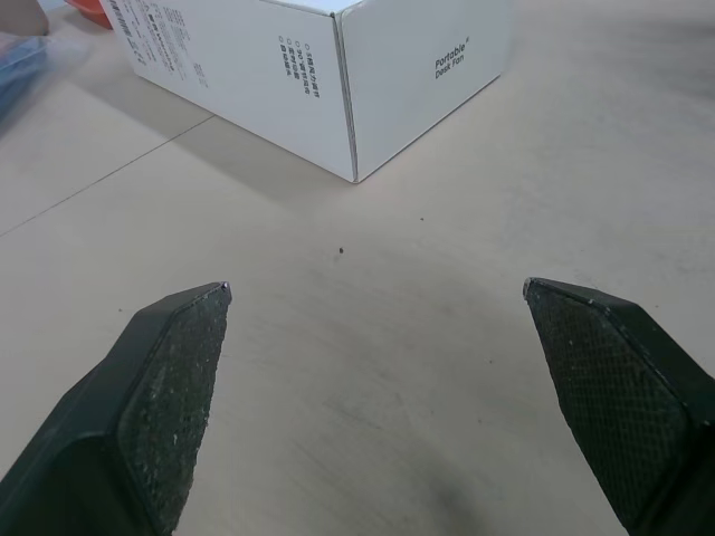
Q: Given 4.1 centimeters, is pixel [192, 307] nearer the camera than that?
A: No.
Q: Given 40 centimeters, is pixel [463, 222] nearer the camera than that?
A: Yes.
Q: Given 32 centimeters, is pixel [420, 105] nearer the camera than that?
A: Yes.
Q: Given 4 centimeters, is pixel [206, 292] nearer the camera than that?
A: No.
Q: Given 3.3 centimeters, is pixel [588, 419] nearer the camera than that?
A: No.
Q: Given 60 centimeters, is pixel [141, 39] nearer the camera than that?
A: Yes.
